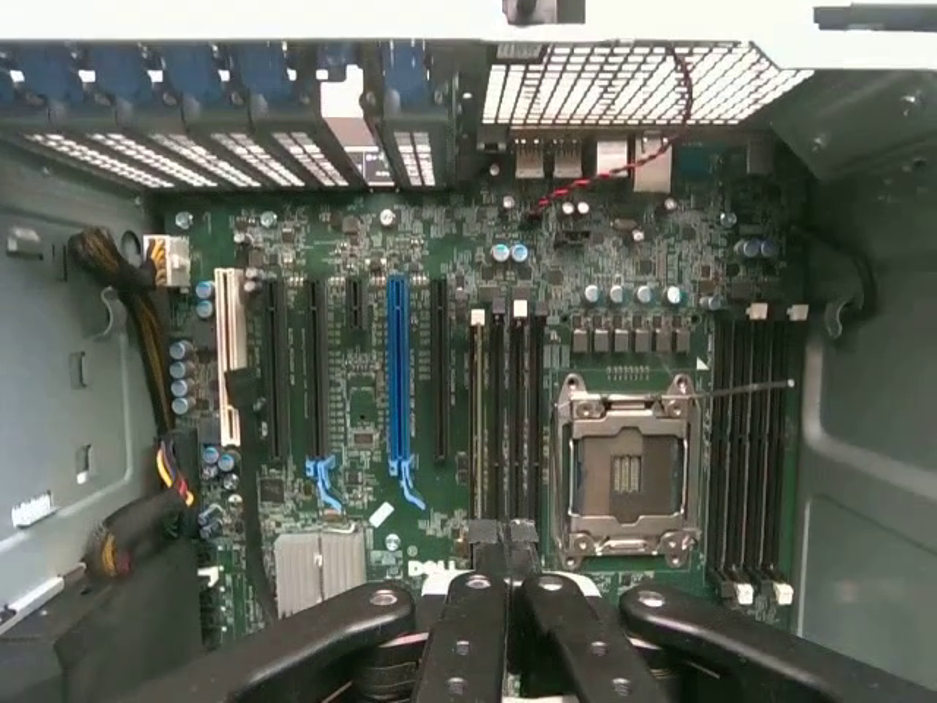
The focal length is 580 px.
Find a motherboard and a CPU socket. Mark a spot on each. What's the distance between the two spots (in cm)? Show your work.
Motherboard: at (574, 366), depth: about 29.5 cm
CPU socket: at (622, 450), depth: about 29.5 cm
Offset in the image plane: about 5.0 cm
Depth offset = 29.5 - 29.5 = 0.0 cm
Total distance = sqrt(offset in the image plane^2 + depth offset^2) = sqrt(5.0^2 + 0.0^2) = 5.0 cm
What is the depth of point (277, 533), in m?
0.299
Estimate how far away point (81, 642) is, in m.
0.192
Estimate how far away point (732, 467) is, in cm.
29.9
